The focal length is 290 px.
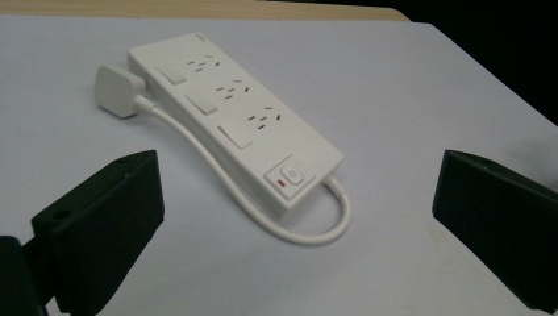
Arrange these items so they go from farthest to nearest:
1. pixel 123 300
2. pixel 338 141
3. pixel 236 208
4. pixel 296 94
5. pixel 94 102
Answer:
pixel 296 94 > pixel 338 141 > pixel 94 102 > pixel 236 208 > pixel 123 300

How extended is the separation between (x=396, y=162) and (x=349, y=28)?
11.35 inches

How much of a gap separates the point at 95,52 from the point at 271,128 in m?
0.200

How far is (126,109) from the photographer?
24.0 centimetres

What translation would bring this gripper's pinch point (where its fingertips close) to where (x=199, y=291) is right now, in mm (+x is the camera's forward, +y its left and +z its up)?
(73, 62, -85)

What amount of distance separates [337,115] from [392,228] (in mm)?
141

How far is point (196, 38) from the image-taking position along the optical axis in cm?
30.7

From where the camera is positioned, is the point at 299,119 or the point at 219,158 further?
the point at 299,119

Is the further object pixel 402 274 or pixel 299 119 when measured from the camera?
pixel 299 119

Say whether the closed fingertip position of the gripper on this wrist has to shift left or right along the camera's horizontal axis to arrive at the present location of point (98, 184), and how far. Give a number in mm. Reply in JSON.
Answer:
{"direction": "left", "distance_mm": 54}

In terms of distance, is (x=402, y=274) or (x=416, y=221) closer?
(x=402, y=274)

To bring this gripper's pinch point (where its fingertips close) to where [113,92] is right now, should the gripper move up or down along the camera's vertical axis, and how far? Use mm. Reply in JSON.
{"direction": "up", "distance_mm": 56}

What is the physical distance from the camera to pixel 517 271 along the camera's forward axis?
0.069m

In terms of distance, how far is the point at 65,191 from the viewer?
0.652ft

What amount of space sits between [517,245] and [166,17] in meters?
0.443

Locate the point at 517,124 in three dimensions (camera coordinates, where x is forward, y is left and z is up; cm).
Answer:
(46.1, -38.9, 5.5)

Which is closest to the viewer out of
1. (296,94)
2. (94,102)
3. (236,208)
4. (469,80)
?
(236,208)

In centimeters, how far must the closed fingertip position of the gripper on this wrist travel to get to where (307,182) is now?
12.2

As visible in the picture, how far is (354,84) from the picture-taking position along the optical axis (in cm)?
38.4

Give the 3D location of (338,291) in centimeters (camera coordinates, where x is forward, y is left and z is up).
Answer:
(21.0, -4.4, -9.8)

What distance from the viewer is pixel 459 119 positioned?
1.360 ft

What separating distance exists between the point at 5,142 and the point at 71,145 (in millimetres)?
40

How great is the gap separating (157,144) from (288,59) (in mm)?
211

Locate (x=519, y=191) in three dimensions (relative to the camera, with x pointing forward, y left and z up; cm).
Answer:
(6.8, -5.8, -0.8)

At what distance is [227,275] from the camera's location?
0.642 feet

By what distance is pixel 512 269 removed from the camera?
0.230ft

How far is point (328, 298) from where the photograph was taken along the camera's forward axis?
8.07 inches
